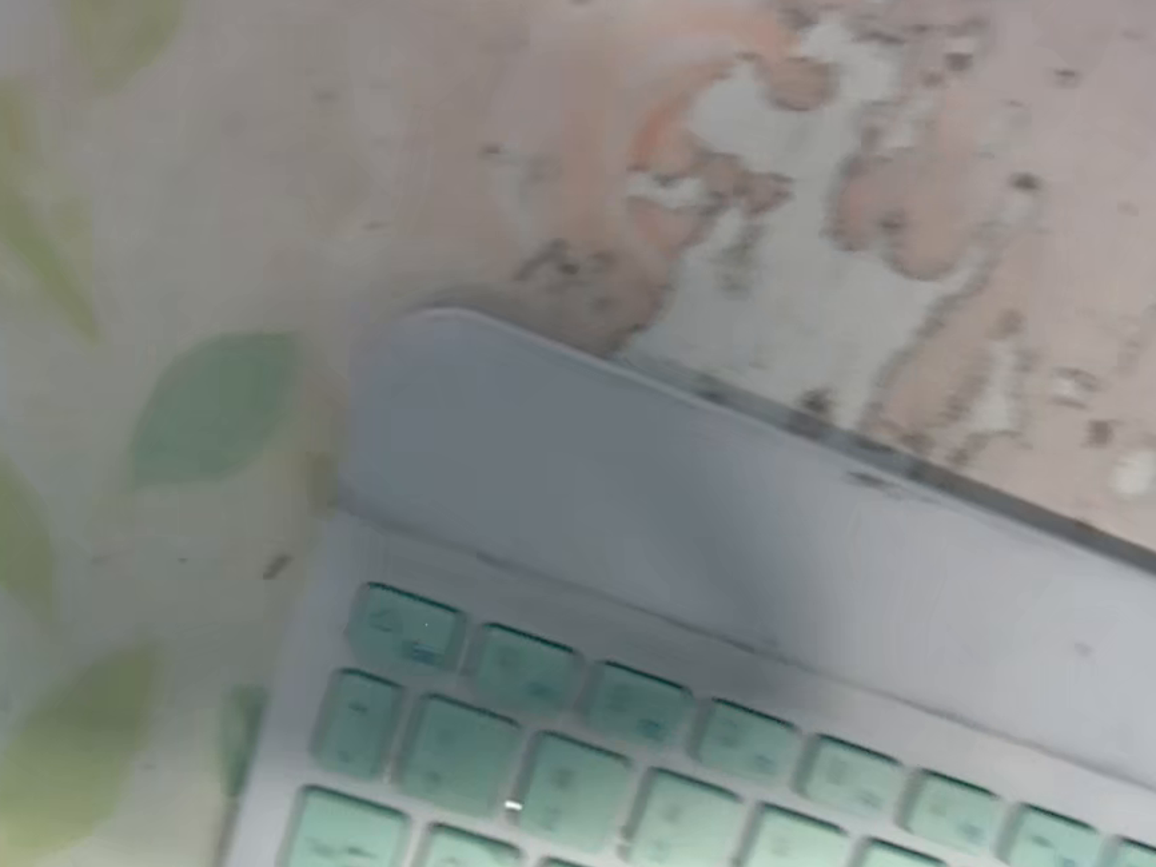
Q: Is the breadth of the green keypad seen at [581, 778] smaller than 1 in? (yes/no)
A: yes
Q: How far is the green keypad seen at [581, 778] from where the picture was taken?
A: Maybe 13.3 cm.
